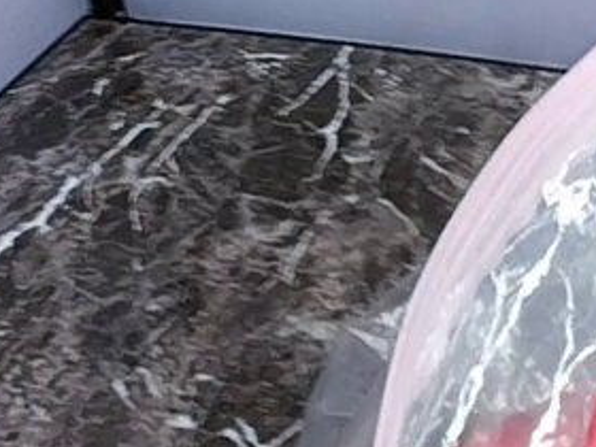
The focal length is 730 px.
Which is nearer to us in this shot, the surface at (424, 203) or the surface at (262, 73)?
surface at (424, 203)
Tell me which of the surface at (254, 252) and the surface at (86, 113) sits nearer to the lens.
surface at (254, 252)
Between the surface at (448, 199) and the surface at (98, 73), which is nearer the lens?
surface at (448, 199)
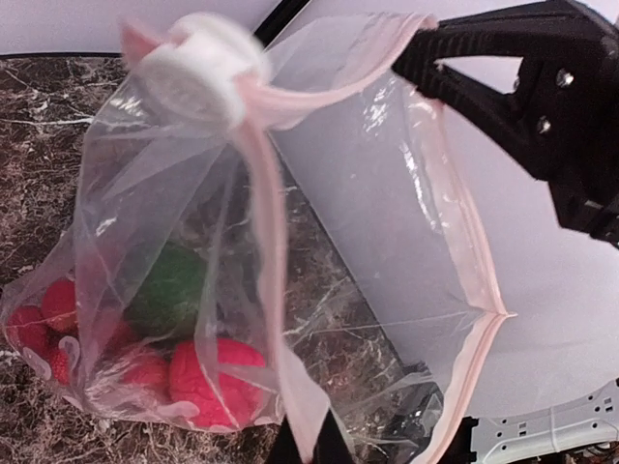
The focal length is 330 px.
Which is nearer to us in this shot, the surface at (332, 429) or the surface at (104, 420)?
surface at (332, 429)
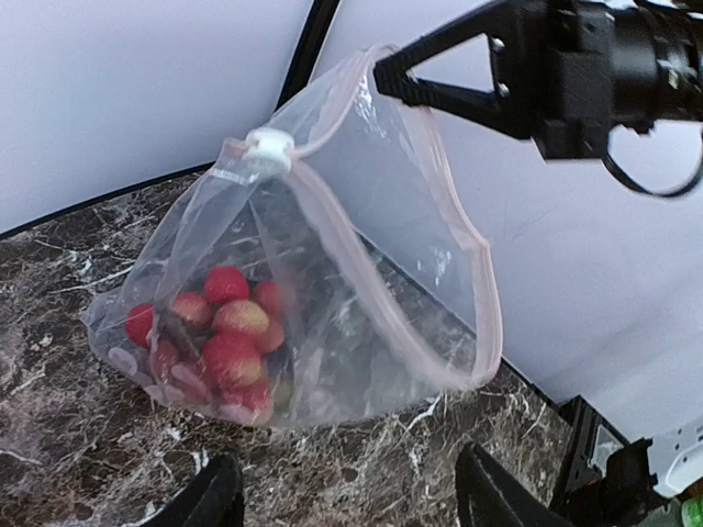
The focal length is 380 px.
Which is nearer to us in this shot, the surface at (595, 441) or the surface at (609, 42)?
surface at (609, 42)
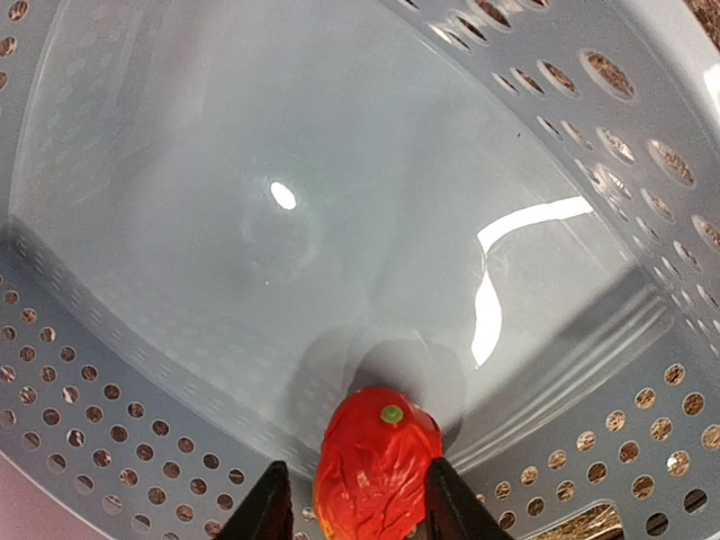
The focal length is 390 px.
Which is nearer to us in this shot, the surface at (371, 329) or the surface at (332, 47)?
surface at (332, 47)
